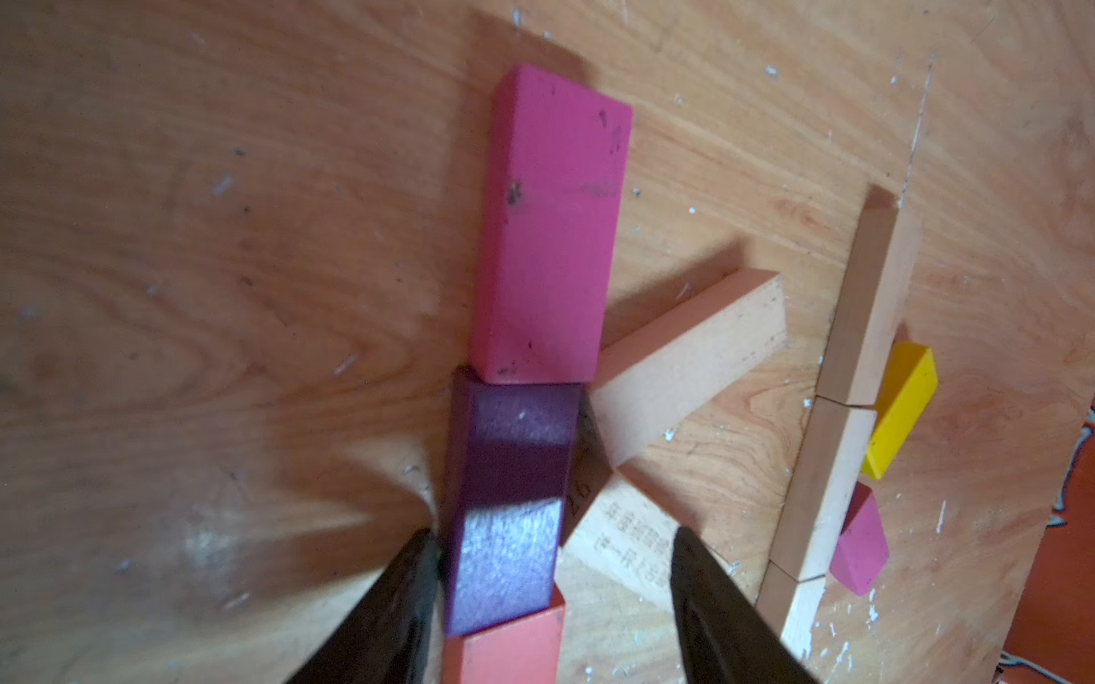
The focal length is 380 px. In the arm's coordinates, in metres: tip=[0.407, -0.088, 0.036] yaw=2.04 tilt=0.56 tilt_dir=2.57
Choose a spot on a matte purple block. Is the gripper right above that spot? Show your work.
Matte purple block: pixel (508, 475)
Going straight down, the gripper lands at: (547, 536)
Offset right in the picture ~ -0.011 m
Offset up in the picture ~ 0.019 m
Picture right, in the arm's axes = (cos(yaw), sin(yaw)) = (cos(2.04), sin(2.04)) = (-0.452, 0.892)
Picture up, in the arm's axes = (-sin(yaw), cos(yaw)) = (-0.892, -0.452)
Move = offset right * picture right + offset up * picture up = -0.011 * (-0.452, 0.892) + 0.019 * (-0.892, -0.452) = (-0.012, -0.018) m
Target = tip + move = (0.407, -0.088) + (-0.012, -0.018) = (0.395, -0.106) m
Distance to move = sqrt((-0.012)**2 + (-0.018)**2) = 0.022 m
Lined up (within 0.02 m)? 0.022 >= 0.02, so no
